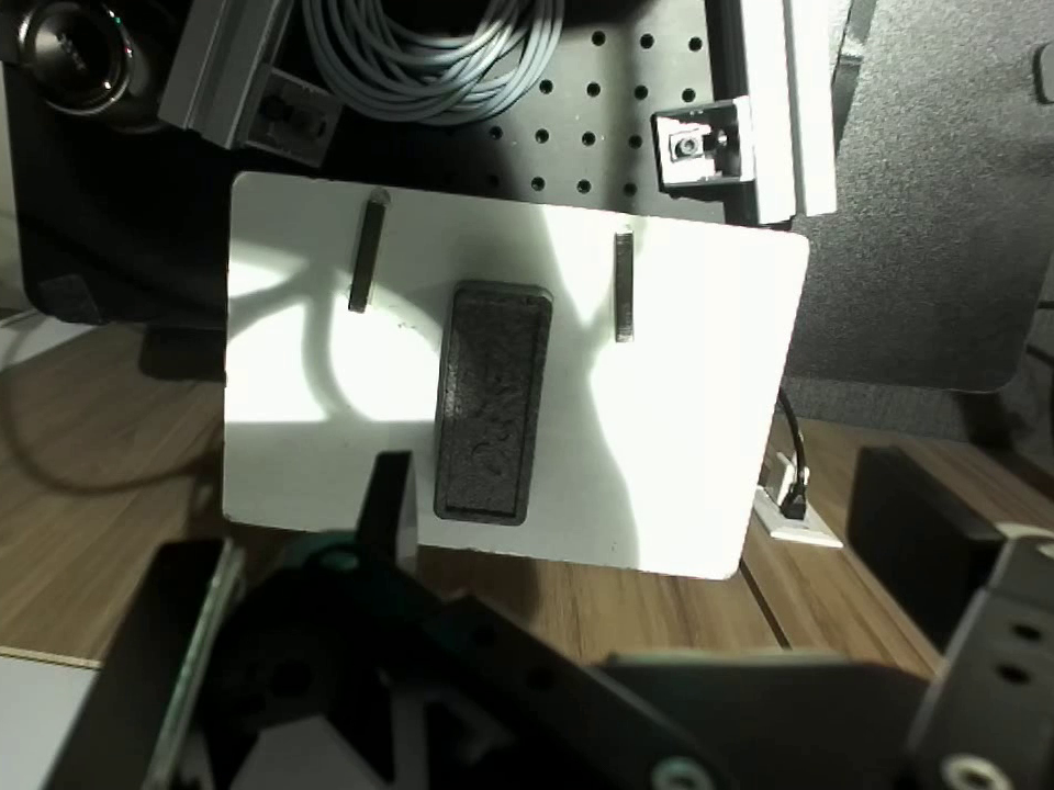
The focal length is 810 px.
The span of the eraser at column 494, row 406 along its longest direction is 13 centimetres.
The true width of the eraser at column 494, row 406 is 6 centimetres.
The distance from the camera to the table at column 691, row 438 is 44 centimetres.
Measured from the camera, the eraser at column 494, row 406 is 43 centimetres away.
